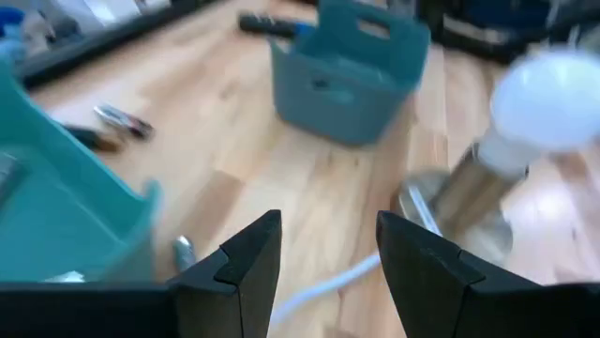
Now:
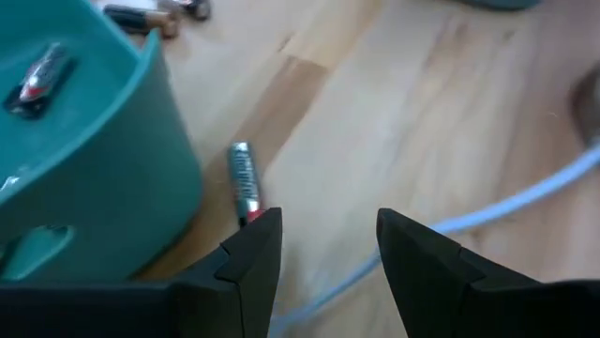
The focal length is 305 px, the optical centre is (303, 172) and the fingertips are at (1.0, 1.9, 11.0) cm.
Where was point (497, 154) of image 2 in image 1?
[351, 239]
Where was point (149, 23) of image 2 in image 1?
[102, 141]
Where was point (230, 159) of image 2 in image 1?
[175, 251]
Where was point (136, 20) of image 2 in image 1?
[89, 137]
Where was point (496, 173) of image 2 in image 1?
[350, 251]
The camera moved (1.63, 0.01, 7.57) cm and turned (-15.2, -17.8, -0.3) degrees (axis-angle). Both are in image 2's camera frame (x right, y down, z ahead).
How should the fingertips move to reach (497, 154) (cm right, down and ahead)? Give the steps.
Same point in image 1: (351, 239)
Lens distortion: small
Corrected for the turn = (351, 239) rotated by (15.2, 17.8, 0.3) degrees = (454, 160)
Disparity in x = 454 - 497 = -43 px
Pixels from centre = 454 - 303 = 151 px
Depth = (focal length * move right - pixels from centre * move ahead) / disparity = (305 * 1.63 - 151 * 7.57) / (-43) = (497.15 - 1143.07) / (-43) = -645.92 / (-43) = 15.0 cm
Right of the camera: about 9.7 cm
Down from the camera: about -0.9 cm
From the fingertips = (right, down, depth) - fingertips = (9.7, -0.9, 15.0) - (1.0, 1.9, 11.0) = (8.7, -2.8, 4.0) cm
If I closed now, would that point be between the fingertips? no
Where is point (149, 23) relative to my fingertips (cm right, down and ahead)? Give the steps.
Same point in image 1: (102, 141)
Lens distortion: small
Corrected for the turn = (102, 141) rotated by (15.2, 17.8, 0.3) degrees = (211, 64)
Disparity in x = 211 - 149 = 62 px
Pixels from centre = 211 - 303 = -92 px
Depth = (focal length * move right - pixels from centre * move ahead) / disparity = (305 * 1.63 - (-92) * 7.57) / 62 = (497.15 - (-696.44)) / 62 = 1193.59 / 62 = 19.3 cm
Right of the camera: about -9.9 cm
Down from the camera: about -9.5 cm
From the fingertips = (right, down, depth) - fingertips = (-9.9, -9.5, 19.3) - (1.0, 1.9, 11.0) = (-10.9, -11.4, 8.3) cm
If I closed now, would that point be between the fingertips? no
